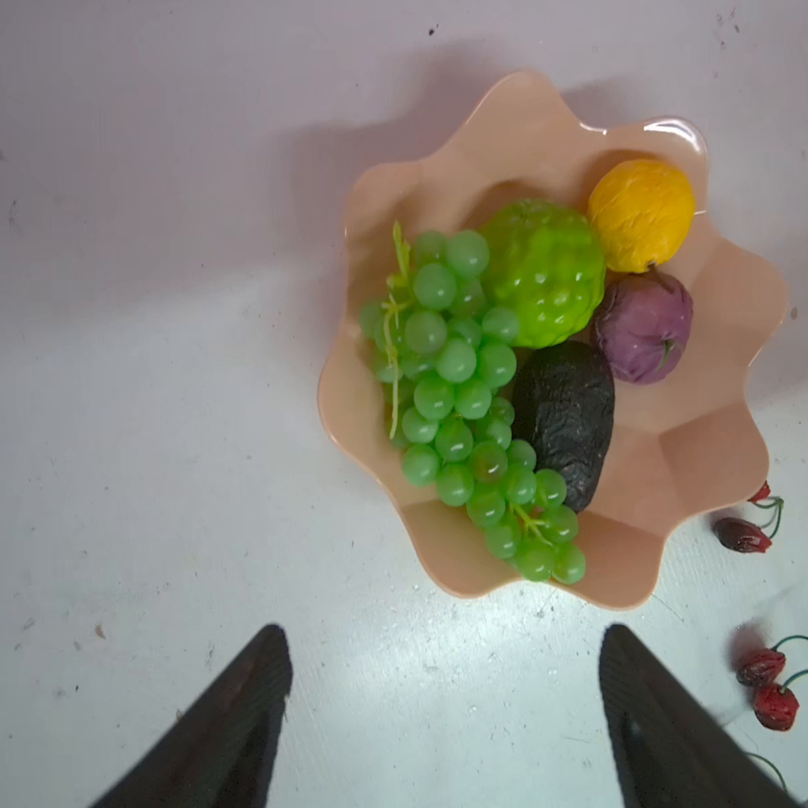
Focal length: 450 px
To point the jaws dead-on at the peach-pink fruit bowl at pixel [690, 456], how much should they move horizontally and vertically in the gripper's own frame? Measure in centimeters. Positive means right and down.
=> 14.8, 6.0
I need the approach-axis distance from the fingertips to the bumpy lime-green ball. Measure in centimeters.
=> 15.3
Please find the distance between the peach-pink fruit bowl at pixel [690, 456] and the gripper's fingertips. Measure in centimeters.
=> 22.6
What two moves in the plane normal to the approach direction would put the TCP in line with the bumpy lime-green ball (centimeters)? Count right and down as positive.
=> 5.2, -3.8
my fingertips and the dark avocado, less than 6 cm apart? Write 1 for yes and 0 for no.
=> 0
